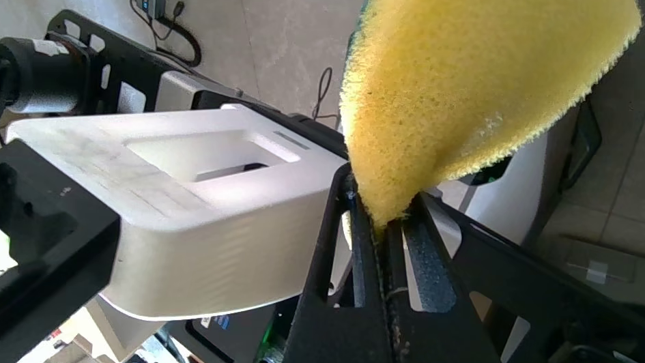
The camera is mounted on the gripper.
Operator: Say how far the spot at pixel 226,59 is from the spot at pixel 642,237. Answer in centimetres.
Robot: 143.8
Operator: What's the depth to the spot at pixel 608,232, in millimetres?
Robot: 1120
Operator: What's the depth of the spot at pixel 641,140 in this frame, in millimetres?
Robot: 999
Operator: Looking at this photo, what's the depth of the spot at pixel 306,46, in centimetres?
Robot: 144.2
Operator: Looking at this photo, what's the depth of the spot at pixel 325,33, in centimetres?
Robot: 138.4
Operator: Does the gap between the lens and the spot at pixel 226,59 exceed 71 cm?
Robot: yes
